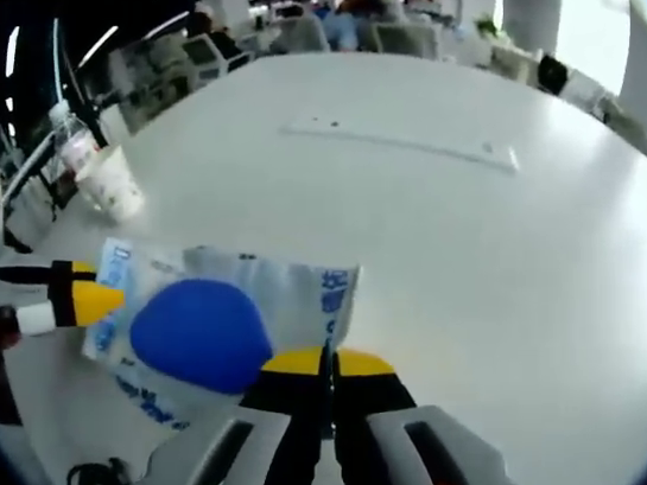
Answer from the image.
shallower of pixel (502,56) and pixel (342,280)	pixel (342,280)
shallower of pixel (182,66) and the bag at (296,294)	bag at (296,294)
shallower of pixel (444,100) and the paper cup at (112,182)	paper cup at (112,182)
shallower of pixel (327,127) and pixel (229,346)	pixel (229,346)
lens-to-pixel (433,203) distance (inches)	7.9
